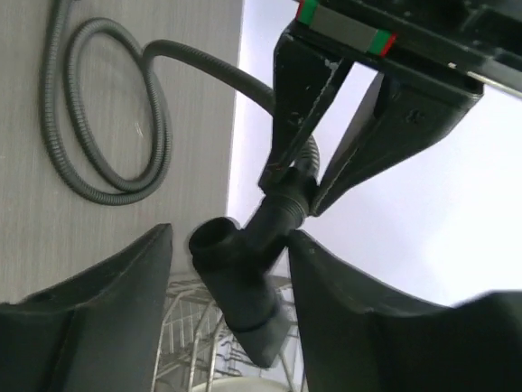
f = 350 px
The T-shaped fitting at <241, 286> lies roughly 3.3 centimetres from the fingertips.
